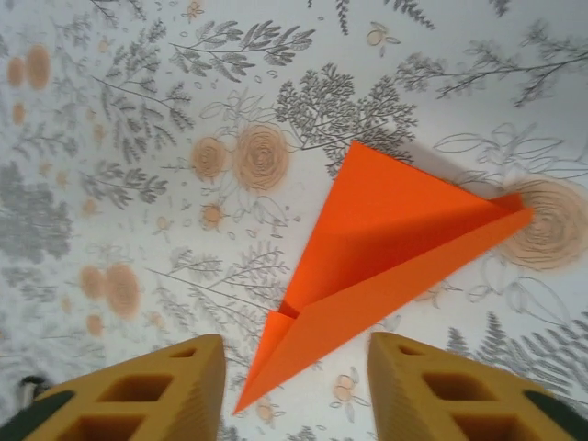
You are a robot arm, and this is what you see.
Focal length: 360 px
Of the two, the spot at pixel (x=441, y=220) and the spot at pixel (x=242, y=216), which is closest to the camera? the spot at pixel (x=441, y=220)
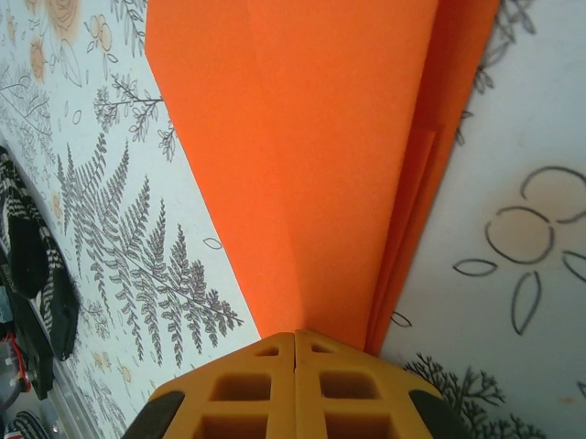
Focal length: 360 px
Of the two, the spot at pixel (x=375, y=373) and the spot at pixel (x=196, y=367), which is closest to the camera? the spot at pixel (x=375, y=373)
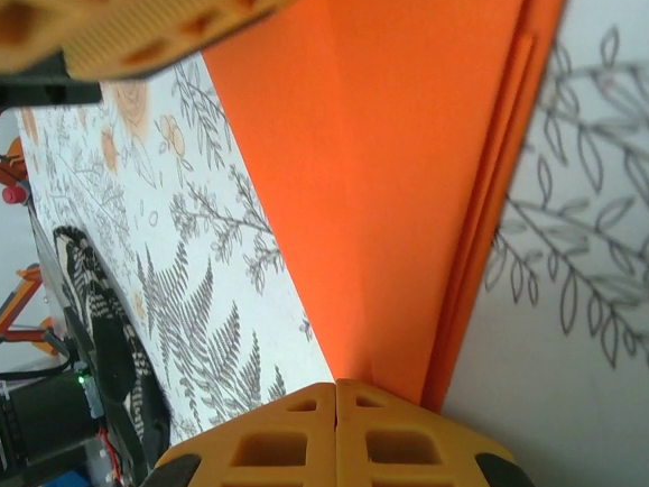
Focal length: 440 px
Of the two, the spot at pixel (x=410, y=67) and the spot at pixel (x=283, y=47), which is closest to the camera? the spot at pixel (x=410, y=67)
